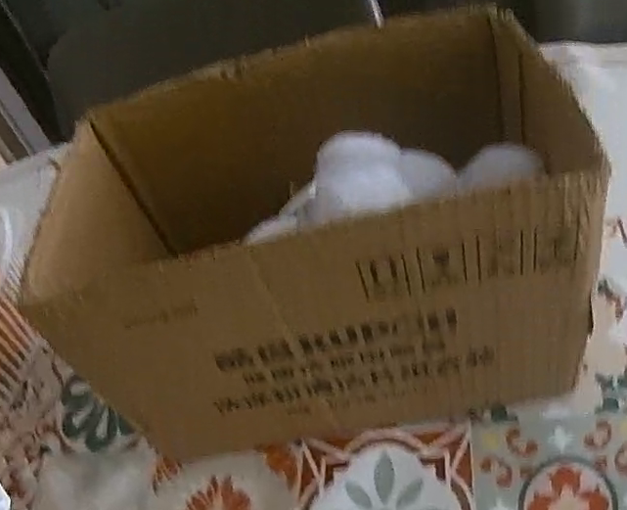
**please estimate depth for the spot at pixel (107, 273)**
31.0 cm

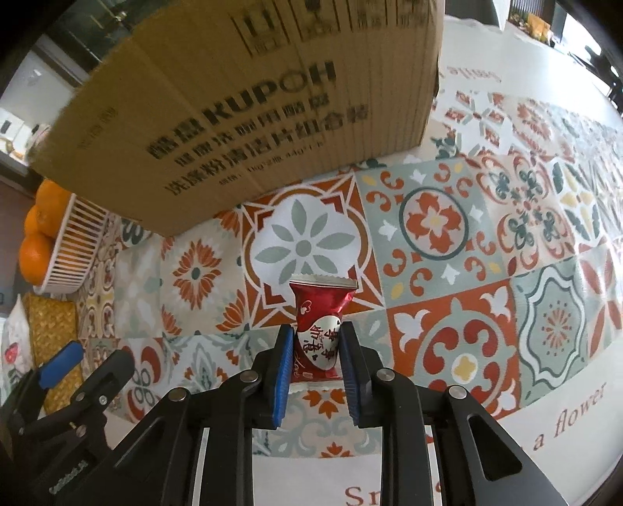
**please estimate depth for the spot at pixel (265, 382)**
7.3 cm

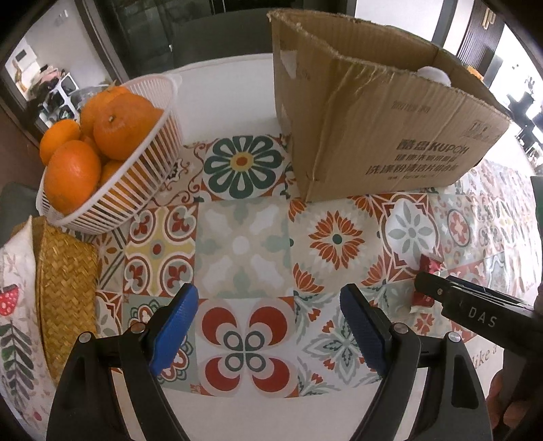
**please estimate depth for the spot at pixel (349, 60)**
6.6 cm

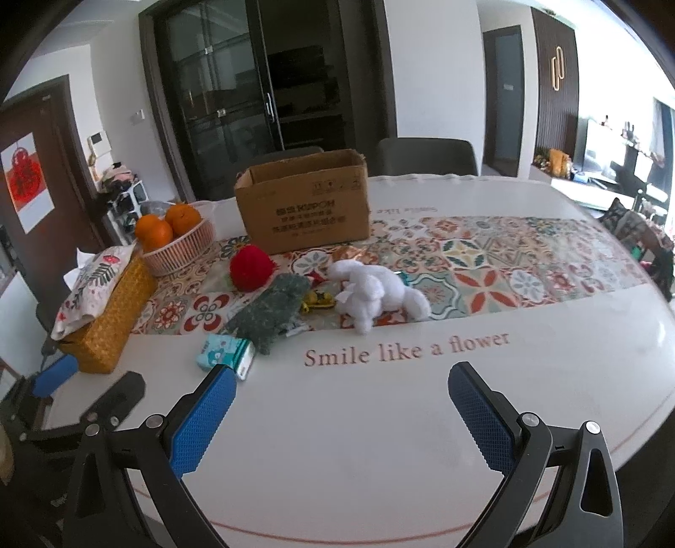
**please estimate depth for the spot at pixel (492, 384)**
25.9 cm

